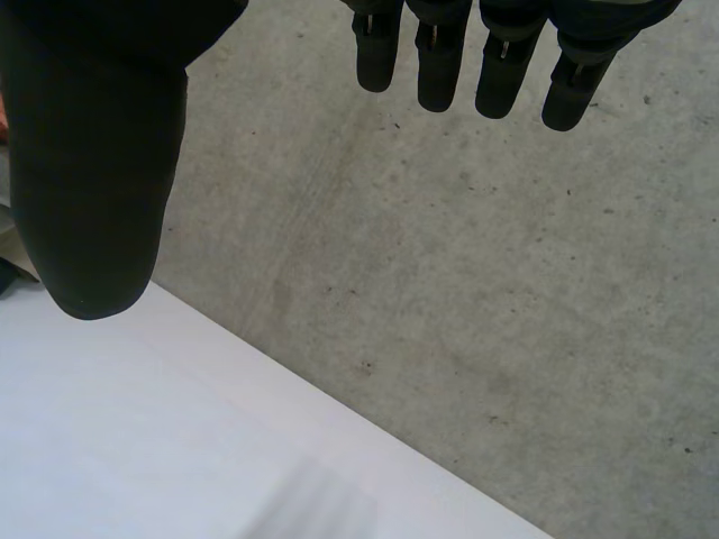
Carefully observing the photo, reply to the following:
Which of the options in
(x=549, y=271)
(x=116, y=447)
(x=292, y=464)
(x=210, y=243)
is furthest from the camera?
(x=210, y=243)

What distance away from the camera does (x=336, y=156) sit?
700 millimetres

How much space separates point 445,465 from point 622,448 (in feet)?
0.819

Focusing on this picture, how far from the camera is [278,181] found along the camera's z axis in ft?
2.388

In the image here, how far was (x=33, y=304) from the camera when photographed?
548 millimetres

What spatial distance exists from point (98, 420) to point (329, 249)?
394 millimetres

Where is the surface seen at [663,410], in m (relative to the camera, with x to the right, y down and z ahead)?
(0.419, 0.197, 0.597)

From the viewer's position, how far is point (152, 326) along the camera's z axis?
0.647 meters

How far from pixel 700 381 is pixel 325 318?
1.741 feet

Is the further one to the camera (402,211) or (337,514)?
(402,211)

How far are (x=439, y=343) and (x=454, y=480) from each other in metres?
0.205

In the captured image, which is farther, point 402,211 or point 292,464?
point 402,211

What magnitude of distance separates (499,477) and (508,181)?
440mm

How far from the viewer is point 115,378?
492mm

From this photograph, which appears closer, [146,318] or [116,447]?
[116,447]

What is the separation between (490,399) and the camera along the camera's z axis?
0.656 m

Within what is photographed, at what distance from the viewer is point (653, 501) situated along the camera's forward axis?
606mm

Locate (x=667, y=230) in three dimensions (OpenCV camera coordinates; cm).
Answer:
(41.7, -4.7, 58.6)

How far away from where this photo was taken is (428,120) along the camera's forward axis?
25.98 inches

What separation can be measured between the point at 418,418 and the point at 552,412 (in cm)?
19.5

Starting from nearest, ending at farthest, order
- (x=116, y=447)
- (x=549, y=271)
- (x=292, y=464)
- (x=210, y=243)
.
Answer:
1. (x=116, y=447)
2. (x=292, y=464)
3. (x=549, y=271)
4. (x=210, y=243)

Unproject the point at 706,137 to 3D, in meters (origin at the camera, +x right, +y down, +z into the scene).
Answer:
(0.456, -0.167, 0.570)

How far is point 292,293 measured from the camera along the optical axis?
2.396 ft
